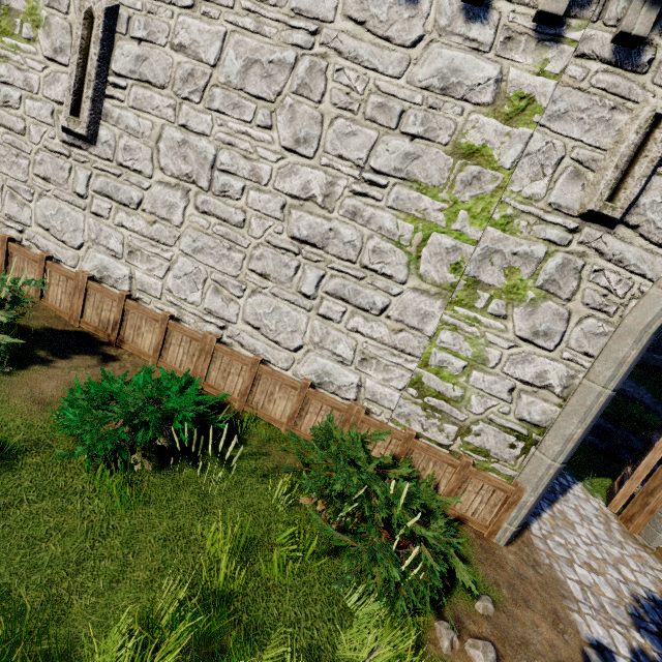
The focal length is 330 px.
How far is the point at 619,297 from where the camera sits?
15.5 feet

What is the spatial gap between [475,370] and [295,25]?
6.07 m

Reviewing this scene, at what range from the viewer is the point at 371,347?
5742 millimetres

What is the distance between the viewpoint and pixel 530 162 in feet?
15.3

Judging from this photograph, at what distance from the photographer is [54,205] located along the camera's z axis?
672 centimetres

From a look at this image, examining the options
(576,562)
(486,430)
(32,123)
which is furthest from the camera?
(32,123)

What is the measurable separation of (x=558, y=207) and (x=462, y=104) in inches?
78.7

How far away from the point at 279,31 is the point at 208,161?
7.41 feet

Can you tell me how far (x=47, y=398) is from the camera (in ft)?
15.9

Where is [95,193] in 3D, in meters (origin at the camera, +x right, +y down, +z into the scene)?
(-4.58, -2.67, 6.45)

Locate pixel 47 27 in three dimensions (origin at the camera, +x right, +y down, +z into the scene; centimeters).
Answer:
(-517, -552, 602)

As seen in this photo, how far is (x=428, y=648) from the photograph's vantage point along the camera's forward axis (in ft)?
12.0

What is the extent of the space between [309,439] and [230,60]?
6571 millimetres

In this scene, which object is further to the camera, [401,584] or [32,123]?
[32,123]

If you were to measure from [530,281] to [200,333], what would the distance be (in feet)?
18.7

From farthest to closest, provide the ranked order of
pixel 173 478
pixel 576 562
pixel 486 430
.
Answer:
pixel 576 562, pixel 486 430, pixel 173 478

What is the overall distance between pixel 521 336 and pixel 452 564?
331 cm

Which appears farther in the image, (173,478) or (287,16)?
(287,16)

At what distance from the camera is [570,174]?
459 centimetres

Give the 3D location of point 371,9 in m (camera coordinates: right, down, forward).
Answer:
(0.59, -4.65, 4.80)

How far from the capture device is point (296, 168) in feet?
17.9

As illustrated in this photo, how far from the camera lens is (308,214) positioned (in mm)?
5562

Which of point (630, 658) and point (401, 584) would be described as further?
point (630, 658)
